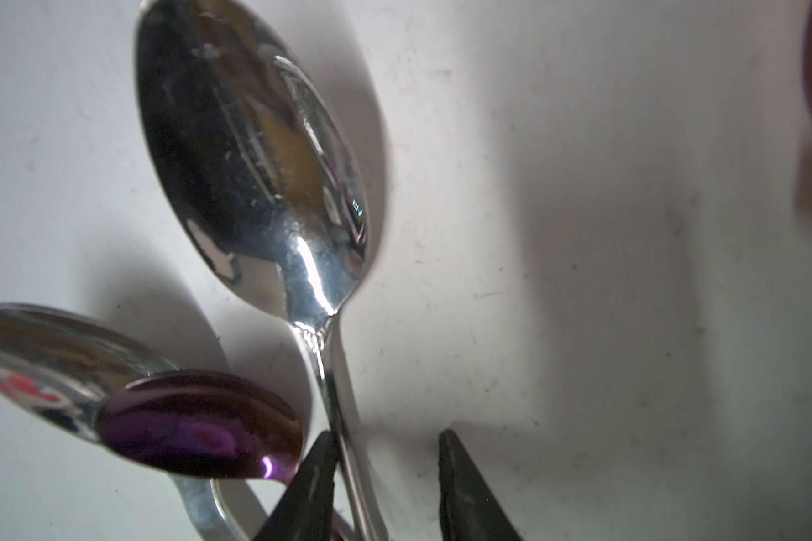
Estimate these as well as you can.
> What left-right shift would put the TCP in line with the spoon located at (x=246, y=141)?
2.9 centimeters to the left
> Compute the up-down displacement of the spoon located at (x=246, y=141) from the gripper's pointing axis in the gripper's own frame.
8.2 centimeters up
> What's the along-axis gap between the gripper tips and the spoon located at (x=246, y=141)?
Approx. 0.7 centimeters
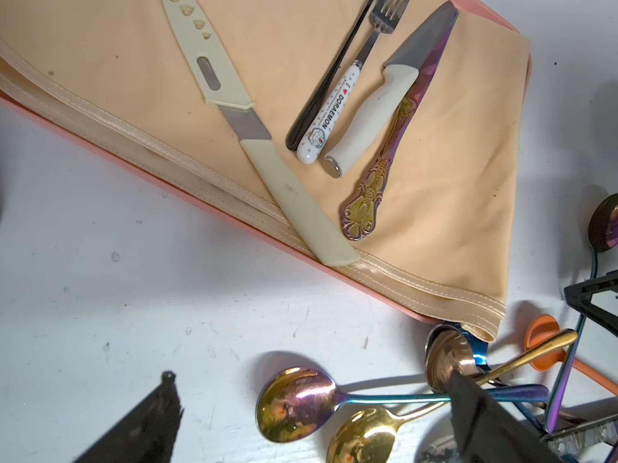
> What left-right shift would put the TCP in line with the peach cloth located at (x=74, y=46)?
15.0 centimeters to the left
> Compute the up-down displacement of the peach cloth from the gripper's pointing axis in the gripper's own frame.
10.3 centimeters up
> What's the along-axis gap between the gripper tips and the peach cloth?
Approx. 14.5 centimeters
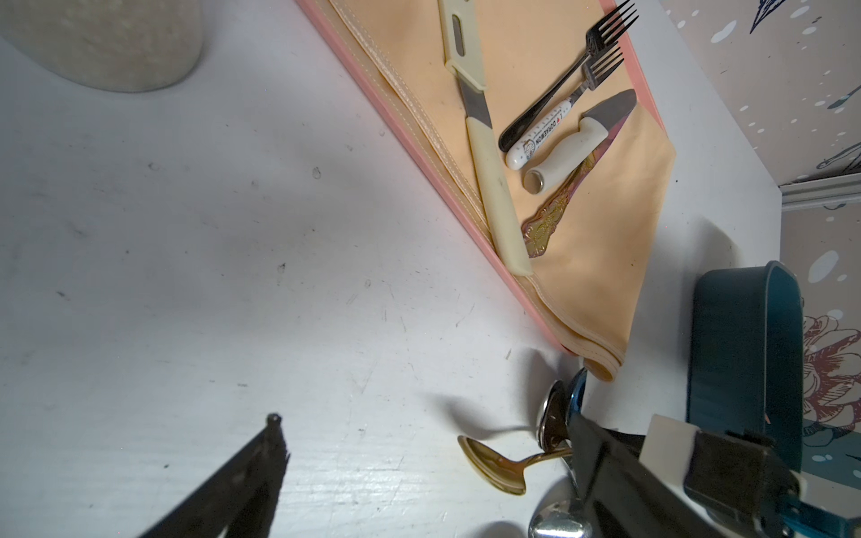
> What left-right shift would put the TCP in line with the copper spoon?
4.7 centimeters to the right
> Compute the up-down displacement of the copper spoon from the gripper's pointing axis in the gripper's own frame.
11.5 centimeters down
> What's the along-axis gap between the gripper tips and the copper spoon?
Approx. 5.6 centimeters
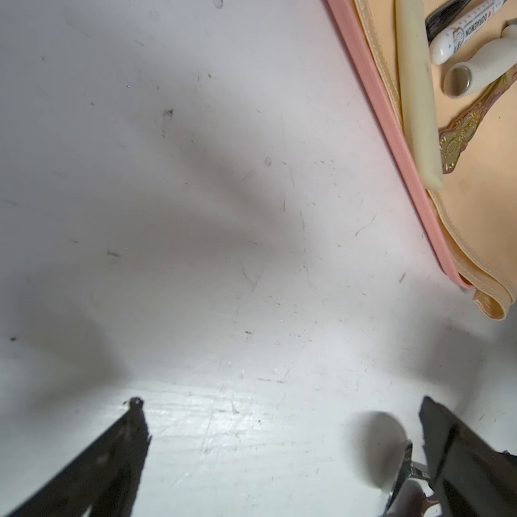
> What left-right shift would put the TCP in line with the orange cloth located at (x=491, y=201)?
16.1 centimeters to the right
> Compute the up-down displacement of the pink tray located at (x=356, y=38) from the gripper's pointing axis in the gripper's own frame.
11.2 centimeters up
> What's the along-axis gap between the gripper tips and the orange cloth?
Approx. 15.6 centimeters
